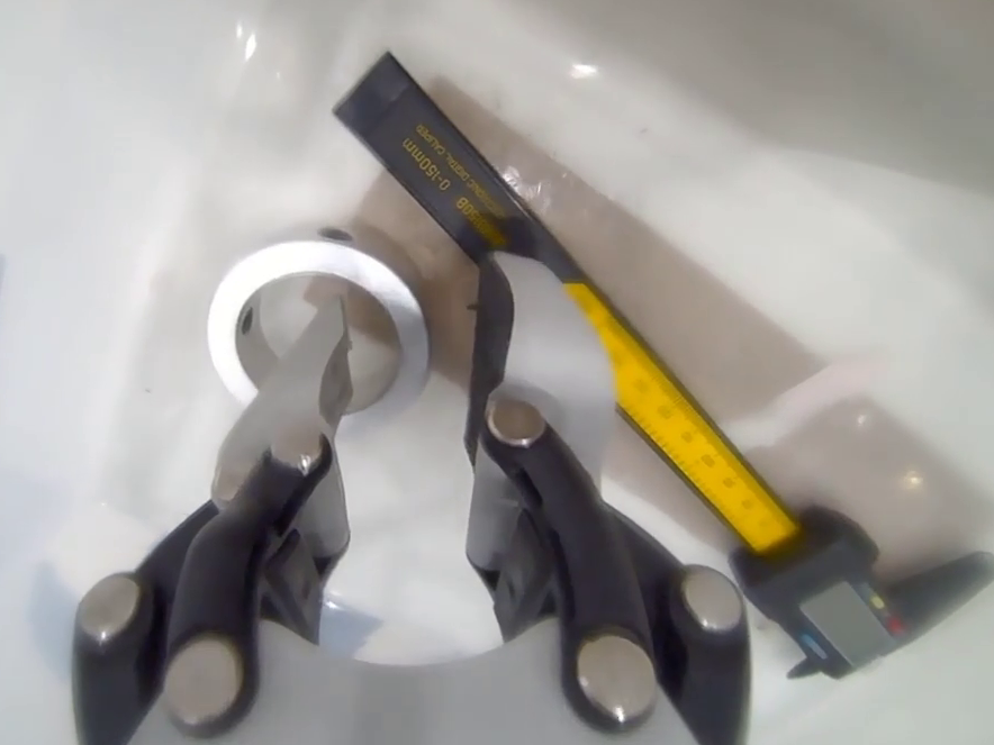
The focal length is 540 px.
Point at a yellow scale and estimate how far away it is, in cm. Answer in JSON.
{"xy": [654, 402], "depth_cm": 12.5}
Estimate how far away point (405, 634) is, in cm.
17.6
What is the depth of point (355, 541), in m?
0.160
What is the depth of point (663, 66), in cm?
10.3
